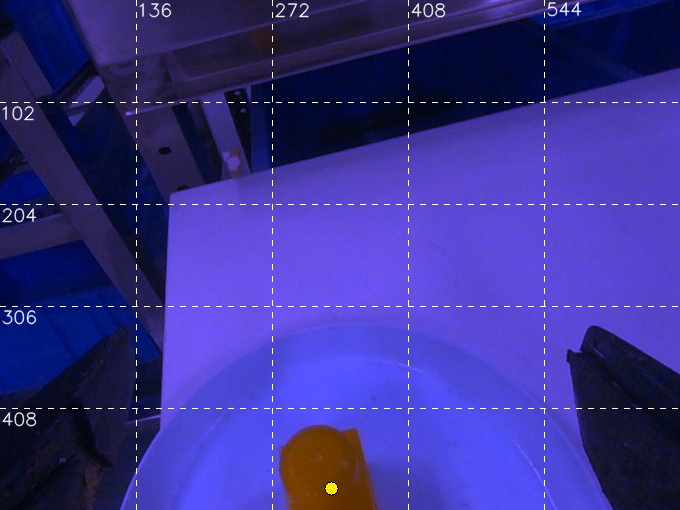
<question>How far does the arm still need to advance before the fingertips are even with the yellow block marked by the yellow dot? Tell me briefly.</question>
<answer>2.8cm more.</answer>
